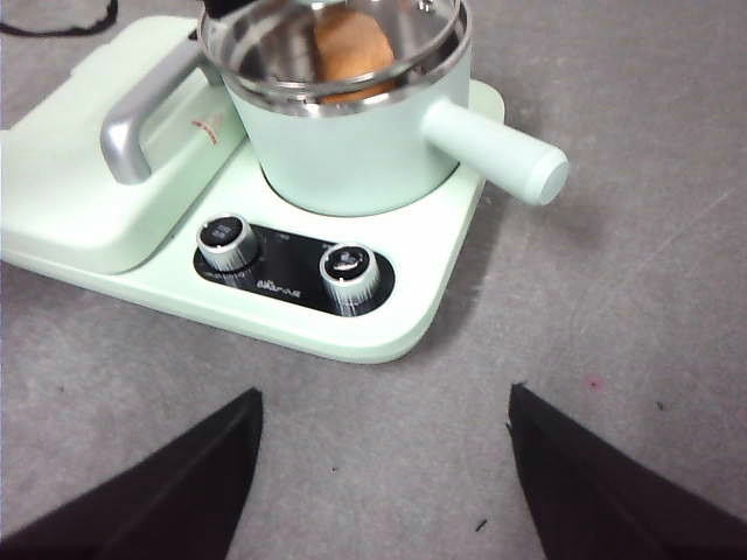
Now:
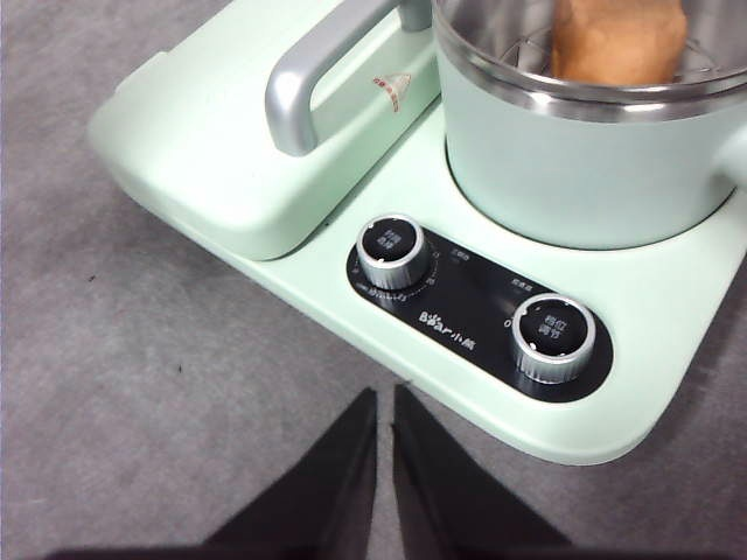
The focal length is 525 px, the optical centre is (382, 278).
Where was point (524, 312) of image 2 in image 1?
[327, 258]
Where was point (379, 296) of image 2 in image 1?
[224, 278]
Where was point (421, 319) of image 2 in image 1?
[259, 285]
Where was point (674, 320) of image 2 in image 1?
[431, 247]
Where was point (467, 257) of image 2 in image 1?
[287, 237]
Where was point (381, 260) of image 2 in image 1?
[217, 246]
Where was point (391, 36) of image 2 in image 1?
[202, 91]
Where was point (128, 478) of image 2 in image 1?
[29, 487]
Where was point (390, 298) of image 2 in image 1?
[232, 277]
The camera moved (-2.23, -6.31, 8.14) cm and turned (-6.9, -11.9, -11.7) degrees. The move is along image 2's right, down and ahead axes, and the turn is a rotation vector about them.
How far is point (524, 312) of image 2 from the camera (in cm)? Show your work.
Match in image 1: (327, 258)
Lens distortion: small
Without the rotation = (327, 258) rotated by (6.9, 11.9, 11.7) degrees = (448, 195)
Parallax in y = 195 - 312 = -117 px
Pixels from centre = 195 - 278 = -83 px
Depth = (focal length · move down - pixels from centre · move ahead) / parallax = (525 · (-6.31) - (-83) · 8.14) / (-117) = (-3312.75 - (-675.62)) / (-117) = -2637.13 / (-117) = 22.5 cm
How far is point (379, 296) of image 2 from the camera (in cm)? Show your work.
Match in image 1: (224, 278)
Lens distortion: small
Without the rotation = (224, 278) rotated by (6.9, 11.9, 11.7) degrees = (345, 196)
Parallax in y = 196 - 296 = -100 px
Pixels from centre = 196 - 278 = -82 px
Depth = (focal length · move down - pixels from centre · move ahead) / parallax = (525 · (-6.31) - (-82) · 8.14) / (-100) = (-3312.75 - (-667.48)) / (-100) = -2645.27 / (-100) = 26.5 cm
